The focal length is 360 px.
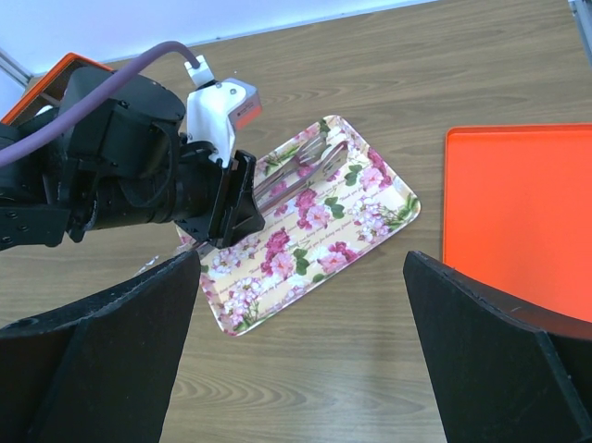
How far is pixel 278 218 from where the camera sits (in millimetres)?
507

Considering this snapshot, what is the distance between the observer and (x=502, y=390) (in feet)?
0.254

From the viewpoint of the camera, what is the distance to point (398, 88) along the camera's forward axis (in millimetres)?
551

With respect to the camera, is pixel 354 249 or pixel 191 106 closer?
pixel 191 106

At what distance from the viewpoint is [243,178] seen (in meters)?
0.346

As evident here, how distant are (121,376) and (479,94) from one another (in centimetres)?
55.9

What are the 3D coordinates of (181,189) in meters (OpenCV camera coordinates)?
(-0.099, -0.028, 0.311)

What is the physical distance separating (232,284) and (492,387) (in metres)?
0.427

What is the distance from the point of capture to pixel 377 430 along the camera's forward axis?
373 millimetres

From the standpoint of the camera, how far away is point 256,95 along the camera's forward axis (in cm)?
31.9

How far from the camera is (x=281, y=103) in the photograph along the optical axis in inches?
23.80

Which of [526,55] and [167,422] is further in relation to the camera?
[526,55]

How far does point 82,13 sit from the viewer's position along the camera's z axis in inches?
29.09

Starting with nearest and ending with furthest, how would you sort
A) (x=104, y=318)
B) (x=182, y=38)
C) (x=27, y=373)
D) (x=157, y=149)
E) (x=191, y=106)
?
(x=27, y=373) → (x=104, y=318) → (x=157, y=149) → (x=191, y=106) → (x=182, y=38)

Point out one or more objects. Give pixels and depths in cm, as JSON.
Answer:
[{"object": "flat orange tray", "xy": [518, 221], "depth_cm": 41.8}, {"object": "pink-flowered tray", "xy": [314, 221], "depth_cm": 48.9}]

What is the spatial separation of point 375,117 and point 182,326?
0.475m

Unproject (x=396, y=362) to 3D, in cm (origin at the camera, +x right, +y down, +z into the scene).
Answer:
(11.1, 15.5, 39.5)

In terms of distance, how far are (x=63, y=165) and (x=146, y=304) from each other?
0.176 m
